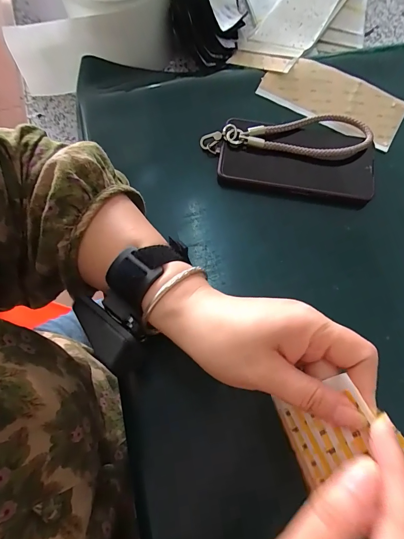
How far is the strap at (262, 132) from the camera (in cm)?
33.6
